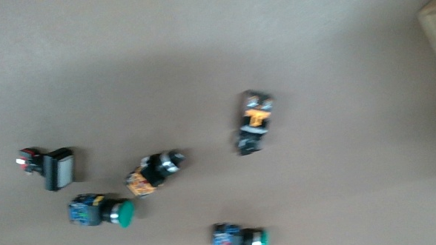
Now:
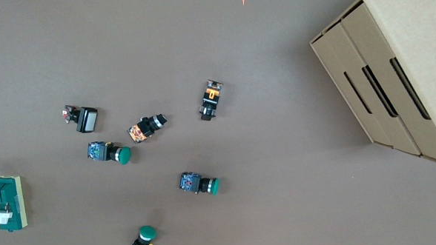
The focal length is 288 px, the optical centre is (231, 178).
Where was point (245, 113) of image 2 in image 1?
[306, 135]
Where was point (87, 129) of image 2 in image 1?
[61, 184]
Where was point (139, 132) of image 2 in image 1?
[144, 183]
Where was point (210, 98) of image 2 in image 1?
[253, 124]
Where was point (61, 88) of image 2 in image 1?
[8, 122]
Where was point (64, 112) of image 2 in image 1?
[21, 162]
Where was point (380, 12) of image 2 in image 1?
out of view
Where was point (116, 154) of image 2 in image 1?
[113, 214]
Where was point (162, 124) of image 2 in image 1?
[176, 167]
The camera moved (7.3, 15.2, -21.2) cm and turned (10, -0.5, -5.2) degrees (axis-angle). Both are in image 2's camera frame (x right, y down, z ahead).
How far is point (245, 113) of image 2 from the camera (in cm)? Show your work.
In image 1: (306, 135)
Lens distortion: small
Without the rotation = (306, 135) rotated by (-10, 0.5, 5.2) degrees = (309, 192)
Disparity in y = 192 - 113 = 79 px
Pixels from centre = 192 - 178 = 14 px
Depth = (focal length * move down - pixels from centre * move ahead) / disparity = (288 * 15.2 - 14 * (-21.2)) / 79 = (4377.6 - (-296.8)) / 79 = 4674.4 / 79 = 59.2 cm
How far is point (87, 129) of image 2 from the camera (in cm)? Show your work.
In image 1: (61, 184)
Lens distortion: small
Without the rotation = (61, 184) rotated by (-10, 0.5, 5.2) degrees = (60, 219)
Disparity in y = 219 - 129 = 90 px
Pixels from centre = 219 - 178 = 41 px
Depth = (focal length * move down - pixels from centre * move ahead) / disparity = (288 * 15.2 - 41 * (-21.2)) / 90 = (4377.6 - (-869.2)) / 90 = 5246.8 / 90 = 58.3 cm
